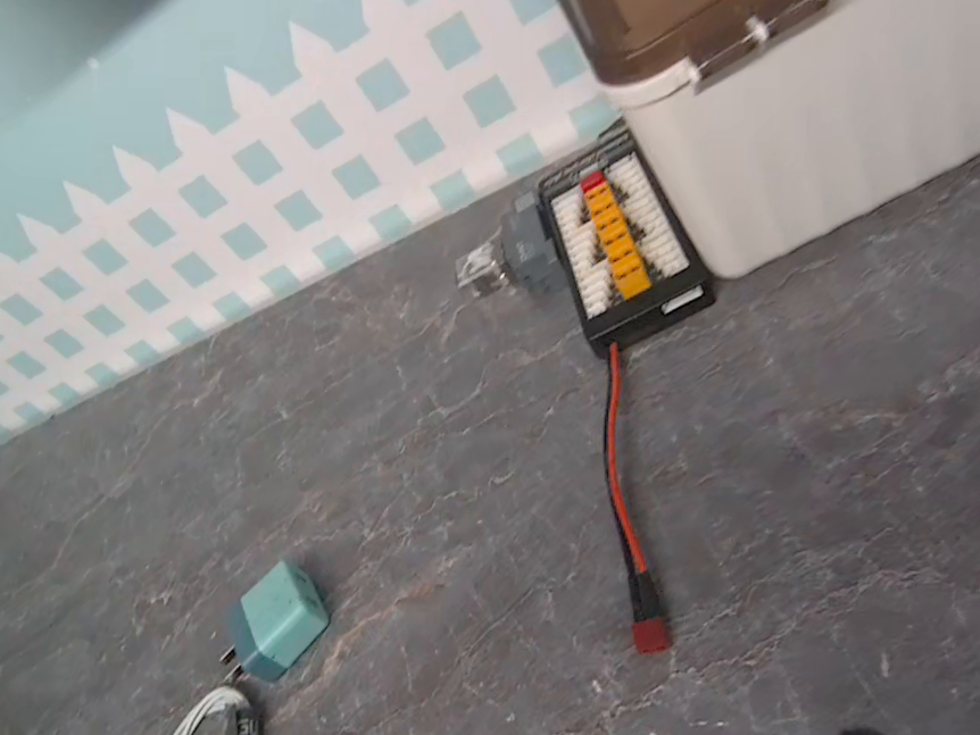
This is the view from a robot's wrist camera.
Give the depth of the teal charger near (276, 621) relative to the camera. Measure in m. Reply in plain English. The distance from the camera to the teal charger near (276, 621) is 0.402 metres.
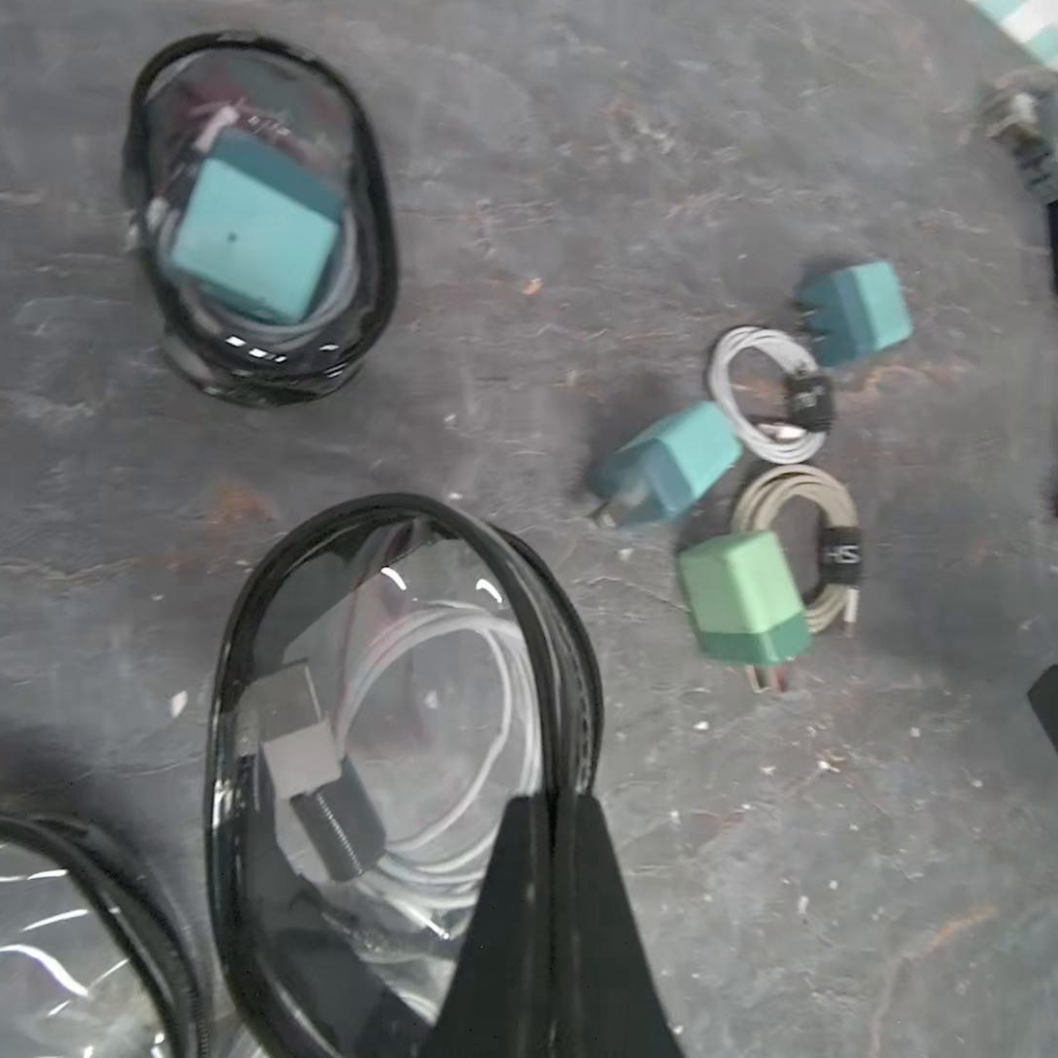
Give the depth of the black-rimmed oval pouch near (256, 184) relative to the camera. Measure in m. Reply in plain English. The distance from the camera to the black-rimmed oval pouch near (256, 184) is 0.201 metres.
